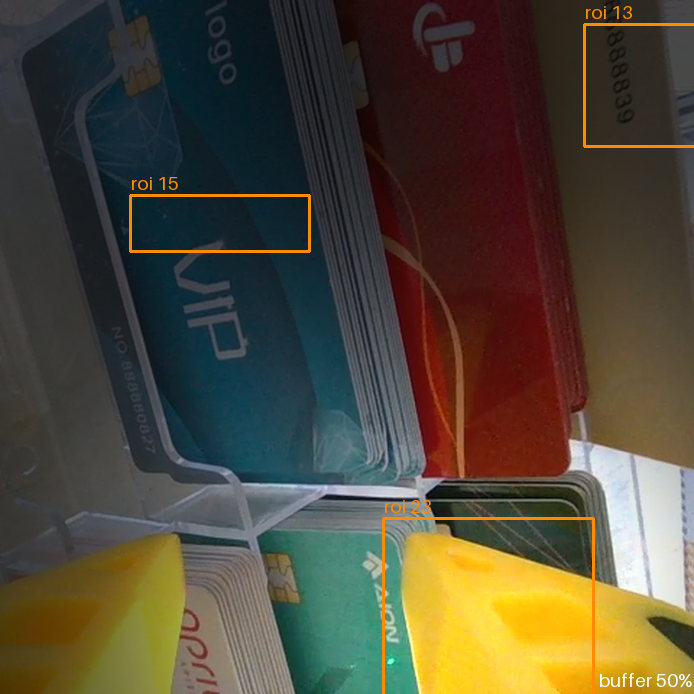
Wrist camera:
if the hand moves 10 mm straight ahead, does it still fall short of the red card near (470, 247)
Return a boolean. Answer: True
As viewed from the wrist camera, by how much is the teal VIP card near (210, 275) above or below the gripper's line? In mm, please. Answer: Up: 40 mm.
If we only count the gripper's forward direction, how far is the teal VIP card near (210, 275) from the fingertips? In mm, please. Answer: 26 mm.
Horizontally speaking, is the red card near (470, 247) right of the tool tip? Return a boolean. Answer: True
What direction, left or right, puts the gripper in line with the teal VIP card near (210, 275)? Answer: Left.
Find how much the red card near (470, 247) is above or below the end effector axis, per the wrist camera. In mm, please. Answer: Up: 46 mm.
